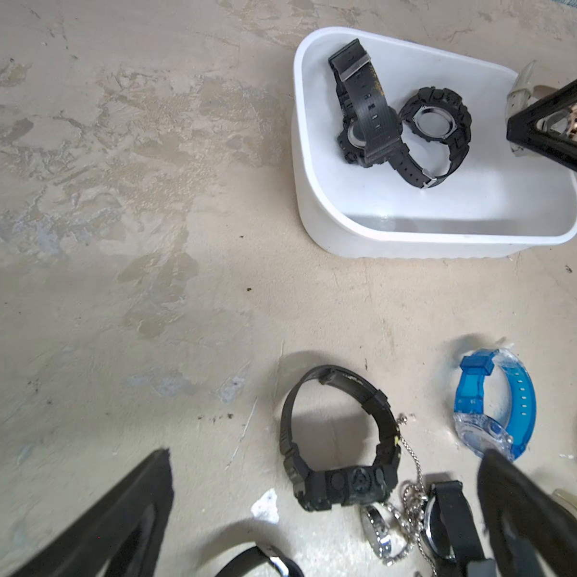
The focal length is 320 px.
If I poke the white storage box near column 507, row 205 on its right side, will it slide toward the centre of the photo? yes
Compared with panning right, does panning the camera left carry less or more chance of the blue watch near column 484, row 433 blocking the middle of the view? less
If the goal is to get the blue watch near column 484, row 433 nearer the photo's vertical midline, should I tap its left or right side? right
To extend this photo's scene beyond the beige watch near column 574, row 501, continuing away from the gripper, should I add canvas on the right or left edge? right
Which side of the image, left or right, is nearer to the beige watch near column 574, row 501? right
